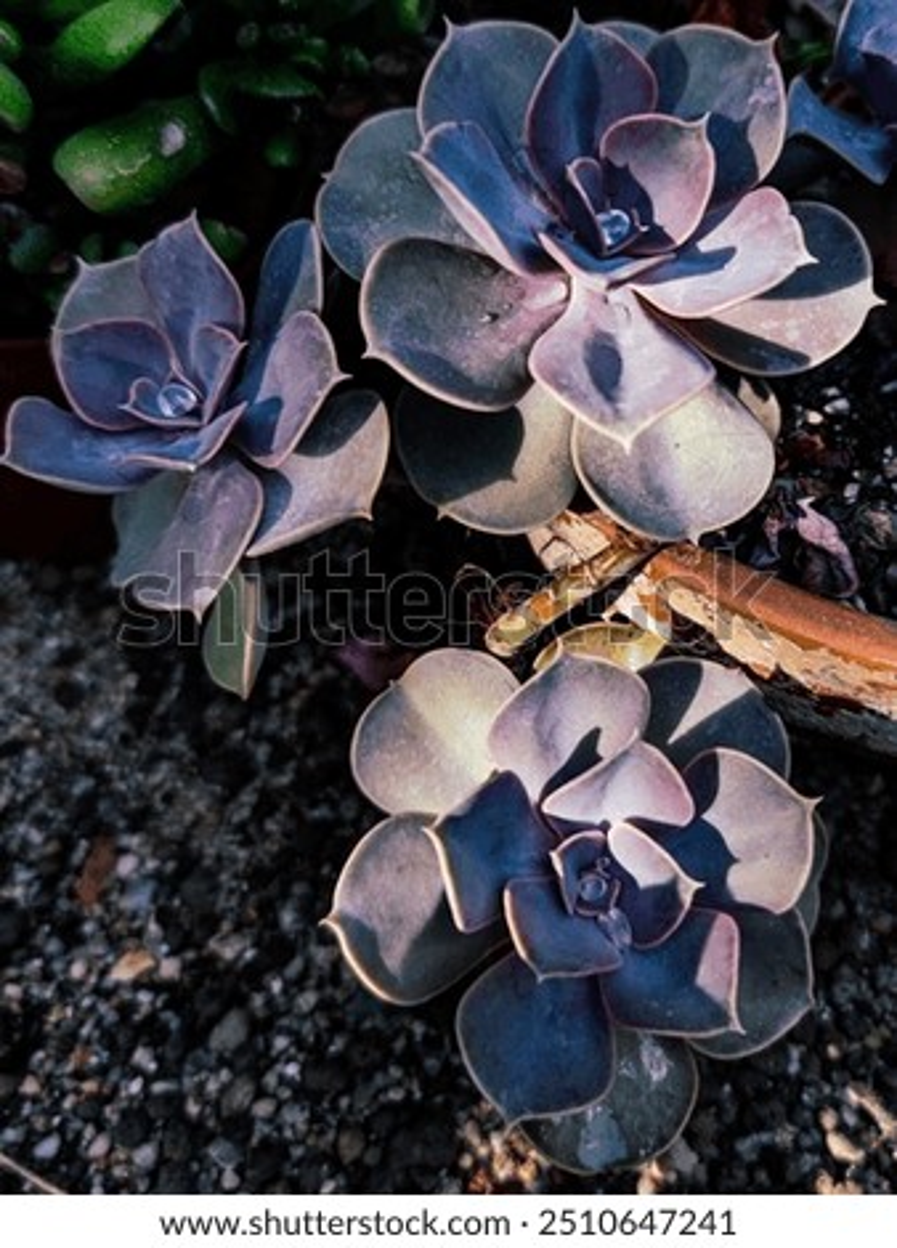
The width of the blurred green leaf seen at (136, 155) is 22 millimeters.
For the purple succulent leaf seen at (457, 319), the width is 39 millimeters.
From the image, the width of the echeveria rosette seen at (590, 269) is estimated at 118 millimeters.
Measured end to end, the blurred green leaf seen at (136, 155) is approximately 38 millimeters.
